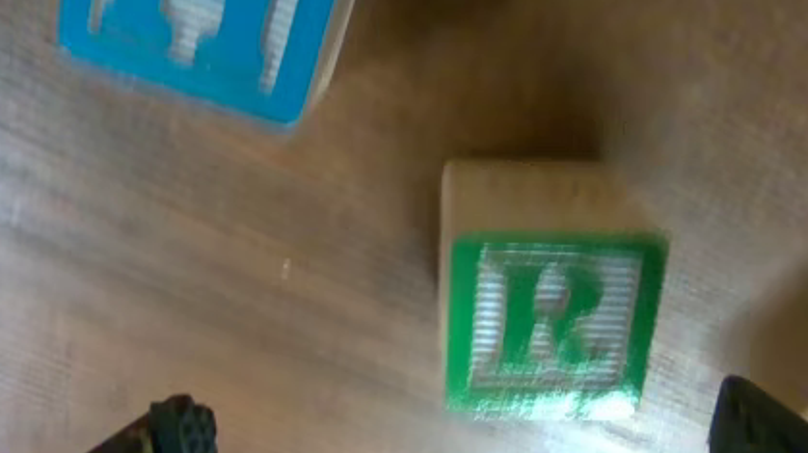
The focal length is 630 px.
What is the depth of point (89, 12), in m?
0.073
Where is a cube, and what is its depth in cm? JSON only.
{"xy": [554, 249], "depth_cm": 8.6}
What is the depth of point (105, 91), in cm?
10.7
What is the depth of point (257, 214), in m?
0.116
